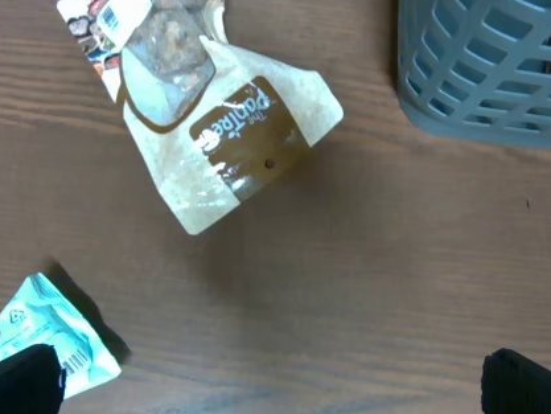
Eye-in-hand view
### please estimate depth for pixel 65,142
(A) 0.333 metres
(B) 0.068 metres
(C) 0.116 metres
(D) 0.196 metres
A

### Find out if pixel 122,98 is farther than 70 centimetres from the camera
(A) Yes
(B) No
B

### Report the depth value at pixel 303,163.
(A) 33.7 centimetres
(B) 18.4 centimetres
A

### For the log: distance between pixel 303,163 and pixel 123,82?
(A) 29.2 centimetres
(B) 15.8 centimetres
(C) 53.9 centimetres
B

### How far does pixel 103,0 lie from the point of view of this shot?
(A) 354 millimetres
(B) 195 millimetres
A

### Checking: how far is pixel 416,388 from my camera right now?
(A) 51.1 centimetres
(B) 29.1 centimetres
B

